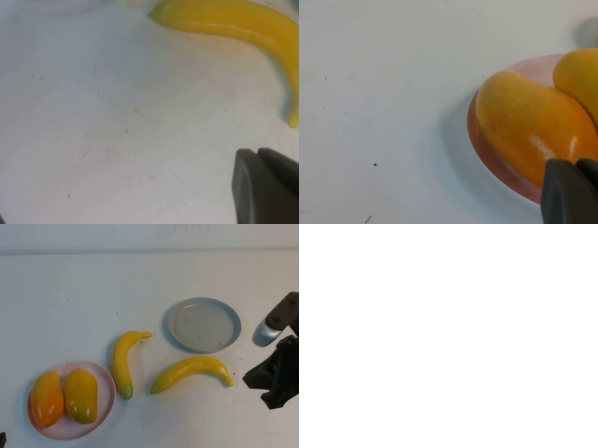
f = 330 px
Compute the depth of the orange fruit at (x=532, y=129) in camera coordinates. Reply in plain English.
It's 0.22 metres away.
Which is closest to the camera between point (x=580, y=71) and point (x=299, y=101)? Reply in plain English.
Looks like point (x=580, y=71).
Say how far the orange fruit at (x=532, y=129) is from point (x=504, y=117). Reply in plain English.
approx 0.02 metres
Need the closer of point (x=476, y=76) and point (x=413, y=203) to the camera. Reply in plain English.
Should be point (x=413, y=203).
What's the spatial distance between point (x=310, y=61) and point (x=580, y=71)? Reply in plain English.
It's about 0.32 metres.
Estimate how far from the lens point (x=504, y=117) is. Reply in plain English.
Close to 0.24 metres.
